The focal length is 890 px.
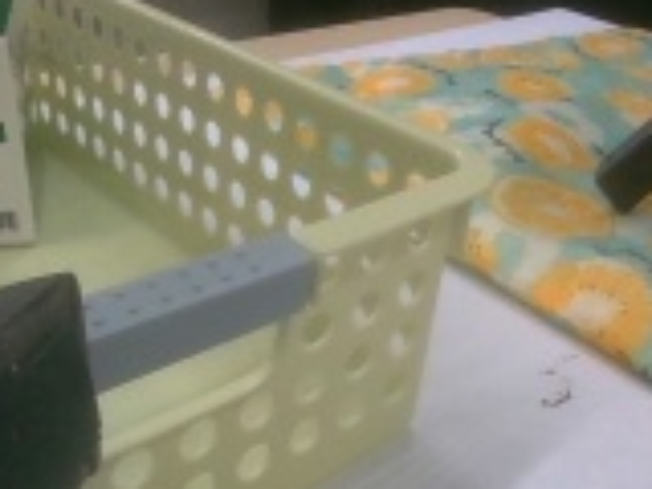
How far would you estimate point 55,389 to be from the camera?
0.088m

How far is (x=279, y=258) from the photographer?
166 millimetres

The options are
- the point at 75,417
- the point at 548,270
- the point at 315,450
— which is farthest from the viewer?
the point at 548,270

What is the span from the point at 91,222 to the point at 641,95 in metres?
0.327

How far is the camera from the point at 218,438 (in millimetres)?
192

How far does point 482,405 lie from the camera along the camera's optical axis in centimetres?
26.3

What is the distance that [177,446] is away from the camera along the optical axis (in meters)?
0.184

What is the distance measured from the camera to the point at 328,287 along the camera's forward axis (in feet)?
0.627

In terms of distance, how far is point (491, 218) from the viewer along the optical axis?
1.133 feet

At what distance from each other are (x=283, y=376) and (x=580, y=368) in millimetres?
126

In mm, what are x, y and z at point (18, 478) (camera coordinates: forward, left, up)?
(80, 27, -21)

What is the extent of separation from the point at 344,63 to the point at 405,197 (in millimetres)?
351

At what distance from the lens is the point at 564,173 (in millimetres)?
379

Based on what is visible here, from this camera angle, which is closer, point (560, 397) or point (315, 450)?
point (315, 450)

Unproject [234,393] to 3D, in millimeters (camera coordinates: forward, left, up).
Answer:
(189, 19, -31)

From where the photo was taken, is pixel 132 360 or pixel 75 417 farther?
pixel 132 360

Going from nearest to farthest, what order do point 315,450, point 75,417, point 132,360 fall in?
point 75,417, point 132,360, point 315,450

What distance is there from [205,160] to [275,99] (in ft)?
0.152

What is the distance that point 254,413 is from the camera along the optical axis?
19.9 cm

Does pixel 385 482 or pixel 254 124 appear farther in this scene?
pixel 254 124

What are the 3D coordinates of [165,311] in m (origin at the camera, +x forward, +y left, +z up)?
(0.149, 0.026, -0.011)

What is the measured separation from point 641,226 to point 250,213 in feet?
0.519

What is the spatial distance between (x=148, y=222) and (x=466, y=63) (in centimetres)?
26.2
